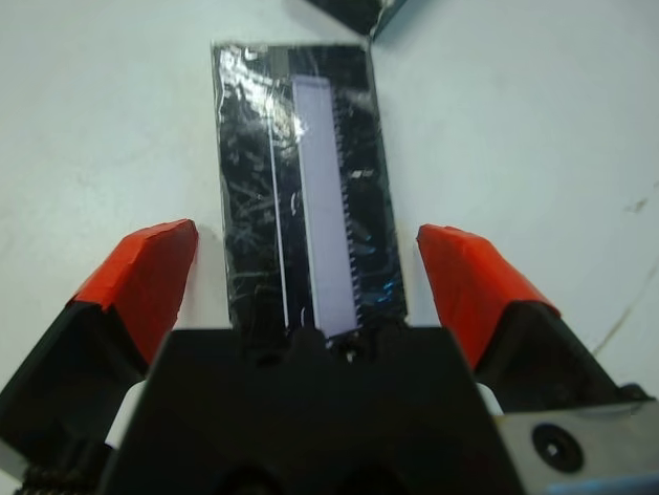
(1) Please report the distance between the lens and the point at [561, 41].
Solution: about 15.4 centimeters
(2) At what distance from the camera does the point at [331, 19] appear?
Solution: about 13.7 centimeters
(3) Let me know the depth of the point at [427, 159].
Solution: about 13.4 centimeters
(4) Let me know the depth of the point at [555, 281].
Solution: about 13.5 centimeters
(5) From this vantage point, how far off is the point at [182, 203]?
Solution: about 11.7 centimeters
